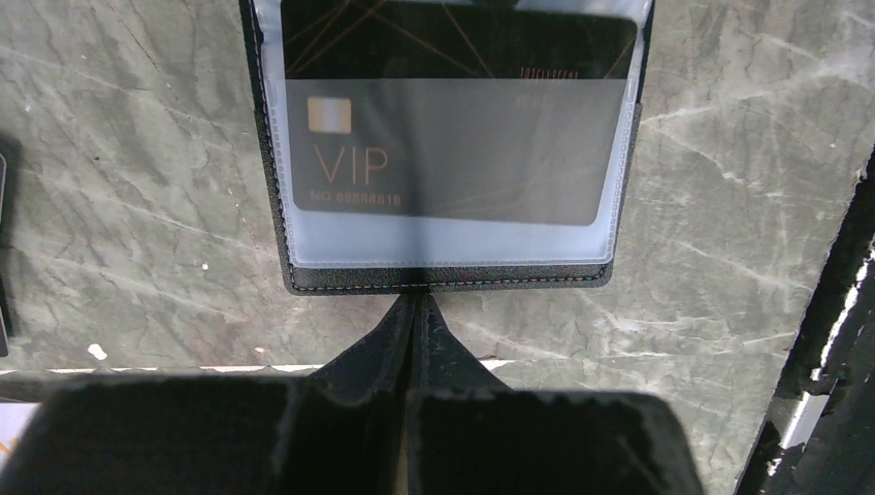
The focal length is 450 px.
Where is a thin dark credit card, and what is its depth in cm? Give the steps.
Position in the image: (454, 98)
Endpoints: (288, 102), (616, 120)
Span in pixels = sqrt((616 - 288)^2 + (120 - 102)^2) = 328 px
Physical span ≈ 8.6 cm
Distance = focal length * physical span / span in pixels = 450 * 8.6 / 328 = 11.8 cm
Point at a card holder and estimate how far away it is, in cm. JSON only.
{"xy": [308, 281], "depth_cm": 13.5}
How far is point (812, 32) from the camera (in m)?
0.115
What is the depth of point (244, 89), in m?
0.123
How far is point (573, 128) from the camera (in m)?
0.117
